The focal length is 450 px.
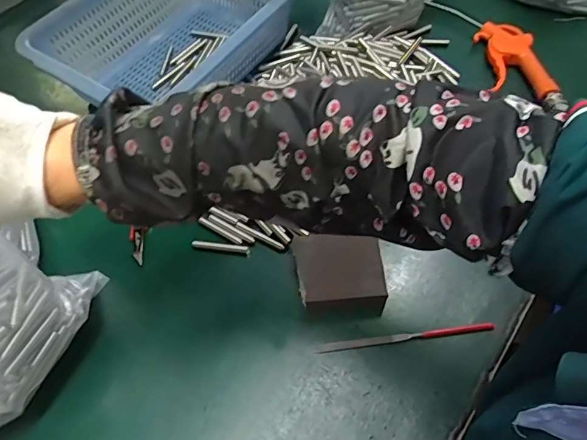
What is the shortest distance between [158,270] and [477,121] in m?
0.345

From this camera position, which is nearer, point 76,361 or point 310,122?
point 310,122

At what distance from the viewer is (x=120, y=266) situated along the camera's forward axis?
45.4cm

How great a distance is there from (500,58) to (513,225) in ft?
1.439

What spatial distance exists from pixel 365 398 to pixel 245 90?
27.3 centimetres

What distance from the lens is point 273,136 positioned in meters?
0.240

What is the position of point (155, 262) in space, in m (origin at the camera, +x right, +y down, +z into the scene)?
(-0.141, 0.044, 0.459)

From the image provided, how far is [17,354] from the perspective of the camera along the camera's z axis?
13.31 inches

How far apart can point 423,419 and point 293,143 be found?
10.48 inches

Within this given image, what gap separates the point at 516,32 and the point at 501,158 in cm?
48.4

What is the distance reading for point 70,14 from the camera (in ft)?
1.797

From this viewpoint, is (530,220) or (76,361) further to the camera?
(76,361)

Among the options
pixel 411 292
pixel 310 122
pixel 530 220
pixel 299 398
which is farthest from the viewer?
pixel 411 292

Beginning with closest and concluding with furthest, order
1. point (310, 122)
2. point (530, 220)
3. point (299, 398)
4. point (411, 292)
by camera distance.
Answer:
1. point (530, 220)
2. point (310, 122)
3. point (299, 398)
4. point (411, 292)

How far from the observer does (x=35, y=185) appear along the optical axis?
0.243m

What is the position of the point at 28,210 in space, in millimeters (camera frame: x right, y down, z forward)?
(-150, -5, 253)

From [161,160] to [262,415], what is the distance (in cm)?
24.2

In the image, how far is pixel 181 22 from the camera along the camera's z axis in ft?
2.169

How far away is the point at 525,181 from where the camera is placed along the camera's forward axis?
0.658 feet

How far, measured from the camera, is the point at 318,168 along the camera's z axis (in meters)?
0.240

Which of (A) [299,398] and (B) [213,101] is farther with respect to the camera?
(A) [299,398]

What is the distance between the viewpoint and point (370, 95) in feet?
0.800

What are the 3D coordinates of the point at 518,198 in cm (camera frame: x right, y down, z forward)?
(10.2, -1.0, 20.2)
